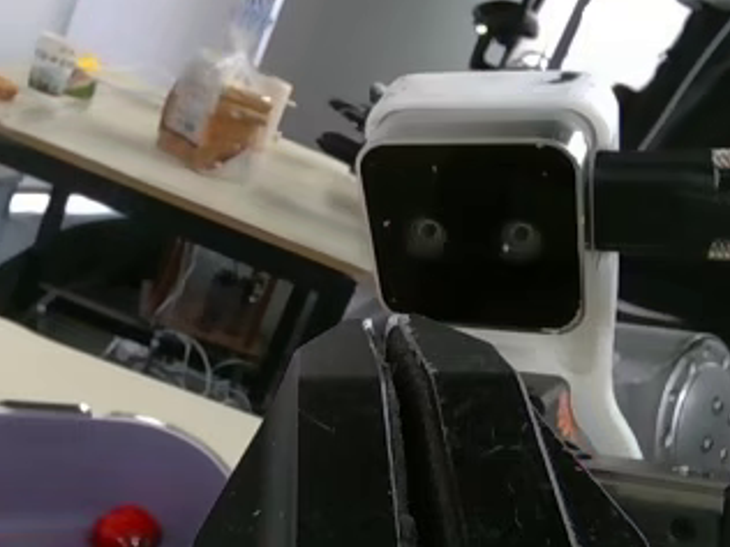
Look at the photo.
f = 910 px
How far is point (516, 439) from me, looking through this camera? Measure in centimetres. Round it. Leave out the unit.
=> 7
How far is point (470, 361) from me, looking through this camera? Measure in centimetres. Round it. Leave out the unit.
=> 8
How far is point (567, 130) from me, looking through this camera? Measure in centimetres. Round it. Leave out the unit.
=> 16
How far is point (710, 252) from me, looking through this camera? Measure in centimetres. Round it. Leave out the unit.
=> 17
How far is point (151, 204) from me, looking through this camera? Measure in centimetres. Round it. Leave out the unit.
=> 125
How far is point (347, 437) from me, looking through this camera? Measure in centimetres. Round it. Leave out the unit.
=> 7
